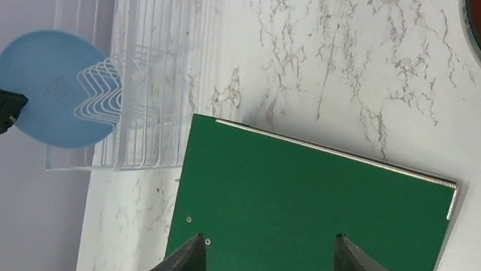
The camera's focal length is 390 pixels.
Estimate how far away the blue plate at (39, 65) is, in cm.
63.0
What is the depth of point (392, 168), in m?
0.33
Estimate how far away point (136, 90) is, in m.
0.71
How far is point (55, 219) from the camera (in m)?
0.87
